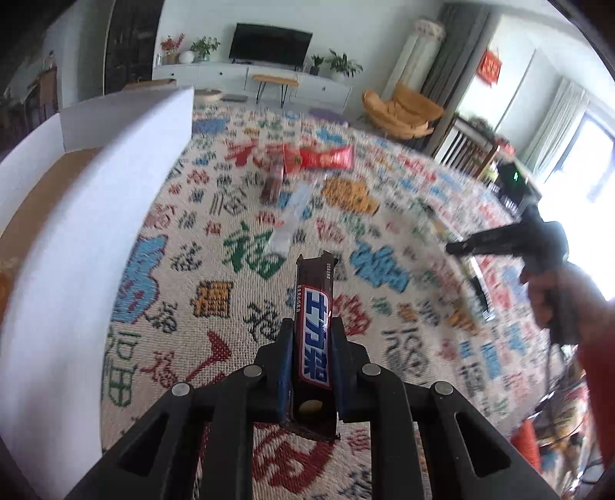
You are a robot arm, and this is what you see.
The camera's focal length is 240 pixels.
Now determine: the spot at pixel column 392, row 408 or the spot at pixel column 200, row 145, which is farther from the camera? The spot at pixel column 200, row 145.
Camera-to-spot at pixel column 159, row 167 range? 21.6 cm.
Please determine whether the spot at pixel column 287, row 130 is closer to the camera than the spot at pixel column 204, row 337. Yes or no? No.
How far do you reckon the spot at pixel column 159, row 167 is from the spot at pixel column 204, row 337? 20.0 cm.
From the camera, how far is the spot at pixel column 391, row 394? 6.3 cm.
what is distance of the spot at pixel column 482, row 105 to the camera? 159.8 cm.
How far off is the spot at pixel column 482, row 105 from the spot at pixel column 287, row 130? 264.9 cm.
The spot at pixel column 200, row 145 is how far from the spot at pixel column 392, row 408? 40.2 cm.
